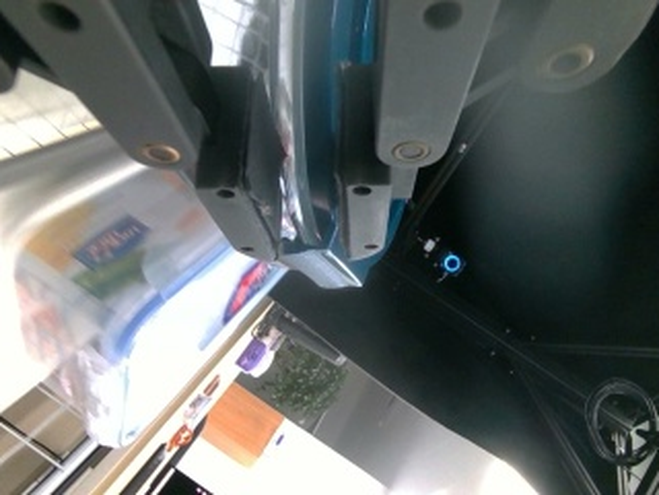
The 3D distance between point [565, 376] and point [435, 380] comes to 0.47 metres.
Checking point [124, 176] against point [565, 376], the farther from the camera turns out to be point [565, 376].
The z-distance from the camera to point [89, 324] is 0.17 metres.
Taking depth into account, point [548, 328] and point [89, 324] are 1.62 metres apart.
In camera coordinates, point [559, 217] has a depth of 1.37 metres.
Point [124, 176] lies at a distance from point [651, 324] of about 1.62 metres.
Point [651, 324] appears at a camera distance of 1.35 metres.
